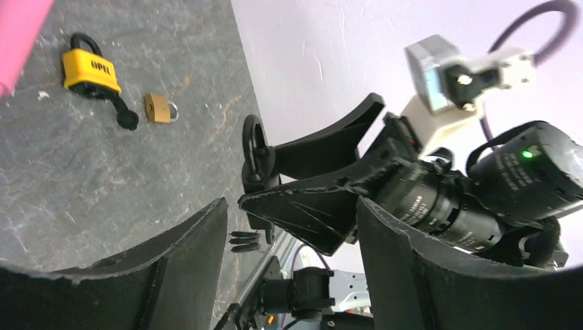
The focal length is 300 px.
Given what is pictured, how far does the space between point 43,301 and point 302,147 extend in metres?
0.225

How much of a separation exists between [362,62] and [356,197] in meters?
0.573

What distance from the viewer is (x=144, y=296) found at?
0.066 meters

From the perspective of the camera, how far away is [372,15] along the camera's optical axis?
2.203 ft

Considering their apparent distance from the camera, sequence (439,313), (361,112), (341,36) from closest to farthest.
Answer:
(439,313), (361,112), (341,36)

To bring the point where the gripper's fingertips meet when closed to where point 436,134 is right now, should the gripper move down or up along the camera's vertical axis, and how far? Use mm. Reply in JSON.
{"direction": "up", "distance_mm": 39}

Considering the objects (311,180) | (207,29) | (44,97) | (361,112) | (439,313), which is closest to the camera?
(439,313)

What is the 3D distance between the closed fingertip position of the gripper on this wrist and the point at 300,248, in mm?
709

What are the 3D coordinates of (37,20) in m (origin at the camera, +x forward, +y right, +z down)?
(0.251, -0.220, -0.124)

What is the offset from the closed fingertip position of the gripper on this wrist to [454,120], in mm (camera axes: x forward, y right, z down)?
(35, 101, -47)

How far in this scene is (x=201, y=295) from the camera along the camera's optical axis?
10.5 centimetres

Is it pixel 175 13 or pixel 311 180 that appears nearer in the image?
pixel 311 180

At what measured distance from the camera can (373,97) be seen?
24.4 cm

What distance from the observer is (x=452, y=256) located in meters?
0.075

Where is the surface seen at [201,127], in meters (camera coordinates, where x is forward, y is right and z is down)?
(0.498, -0.160, -0.065)

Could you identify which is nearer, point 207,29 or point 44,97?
point 44,97

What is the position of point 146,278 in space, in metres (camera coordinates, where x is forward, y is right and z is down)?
(0.066, -0.034, 0.025)

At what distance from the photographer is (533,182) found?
0.191 metres

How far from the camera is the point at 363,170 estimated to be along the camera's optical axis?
0.640 feet

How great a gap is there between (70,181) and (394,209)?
29.4 centimetres

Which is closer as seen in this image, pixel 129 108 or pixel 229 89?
pixel 129 108

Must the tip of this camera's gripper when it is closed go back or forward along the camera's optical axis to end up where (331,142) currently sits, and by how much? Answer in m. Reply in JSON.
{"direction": "forward", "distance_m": 0.108}

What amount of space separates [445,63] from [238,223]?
18.41 inches

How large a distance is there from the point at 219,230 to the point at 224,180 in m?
0.421

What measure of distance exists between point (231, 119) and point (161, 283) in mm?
550

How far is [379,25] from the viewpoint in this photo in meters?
0.673

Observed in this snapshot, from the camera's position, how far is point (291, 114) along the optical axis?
2.544 ft
